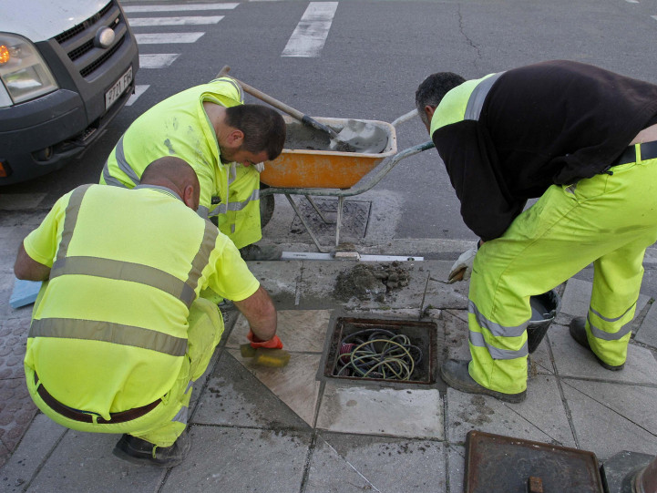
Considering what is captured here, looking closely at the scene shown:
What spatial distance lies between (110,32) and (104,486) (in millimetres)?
3738

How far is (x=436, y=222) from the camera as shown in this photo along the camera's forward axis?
465 cm

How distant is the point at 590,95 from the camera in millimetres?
2273

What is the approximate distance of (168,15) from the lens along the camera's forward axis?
9817 millimetres

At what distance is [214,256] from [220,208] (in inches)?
53.2

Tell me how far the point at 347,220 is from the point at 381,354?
1724mm

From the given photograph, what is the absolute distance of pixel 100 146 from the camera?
19.0 ft

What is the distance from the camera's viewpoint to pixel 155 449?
2515mm

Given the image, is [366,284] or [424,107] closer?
[424,107]

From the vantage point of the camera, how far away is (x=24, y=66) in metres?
4.03

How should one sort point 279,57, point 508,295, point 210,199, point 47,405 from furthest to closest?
point 279,57 > point 210,199 > point 508,295 > point 47,405

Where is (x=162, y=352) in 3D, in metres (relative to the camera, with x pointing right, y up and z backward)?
(-0.61, -0.39, -2.08)

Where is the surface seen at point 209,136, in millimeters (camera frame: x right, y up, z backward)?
(-658, 607, -3110)

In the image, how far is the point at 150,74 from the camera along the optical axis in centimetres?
729

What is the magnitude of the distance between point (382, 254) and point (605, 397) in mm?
1780

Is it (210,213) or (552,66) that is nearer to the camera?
(552,66)

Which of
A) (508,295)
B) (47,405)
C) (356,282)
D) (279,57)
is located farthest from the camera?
(279,57)

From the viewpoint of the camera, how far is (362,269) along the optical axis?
3.84 metres

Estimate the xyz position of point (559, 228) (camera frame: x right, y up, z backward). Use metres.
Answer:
(0.97, 0.08, -2.40)

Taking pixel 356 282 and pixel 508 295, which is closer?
pixel 508 295

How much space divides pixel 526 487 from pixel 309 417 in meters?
1.02

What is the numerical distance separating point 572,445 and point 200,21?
8.82 m

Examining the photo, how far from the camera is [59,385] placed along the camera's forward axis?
6.78ft
